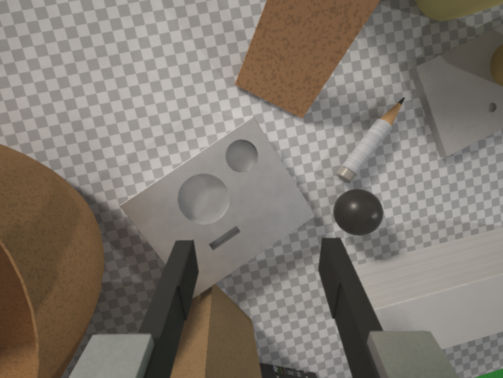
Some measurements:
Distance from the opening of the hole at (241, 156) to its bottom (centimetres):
1.6
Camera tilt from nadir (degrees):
9
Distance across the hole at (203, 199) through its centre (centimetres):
4.3
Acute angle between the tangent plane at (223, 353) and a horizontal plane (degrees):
90
